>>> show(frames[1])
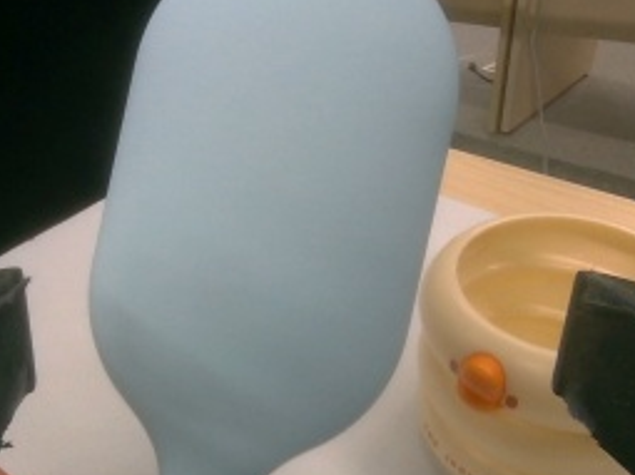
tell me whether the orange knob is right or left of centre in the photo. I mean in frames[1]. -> Right
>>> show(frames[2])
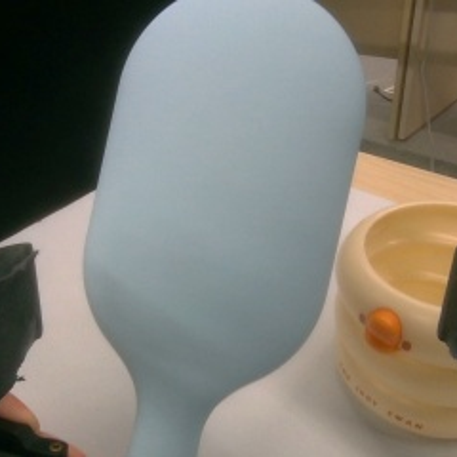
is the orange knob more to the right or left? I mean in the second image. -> Right
